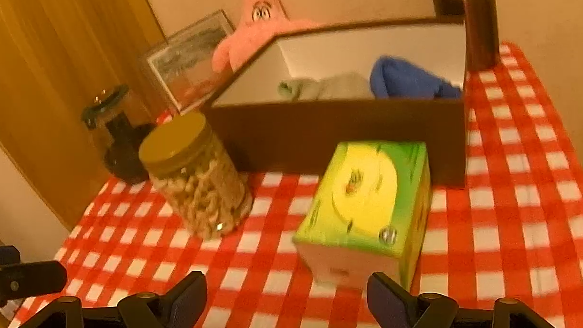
how long is the thing, the brown canister at (191, 169)
I need it in inches. Reply in plain English. Estimated 6.3 inches.
Which sits closer to the camera, the green tissue pack or the brown box, in this frame? Reply in plain English. the green tissue pack
How far would I have to move to get from the brown canister at (191, 169) to the green tissue pack at (363, 225) in a straight line (inches)? Reply in plain English. It's about 8.4 inches.
How much jaw opening does the brown canister at (191, 169) require (inches)? Reply in plain English. Around 3.7 inches, I'd say.
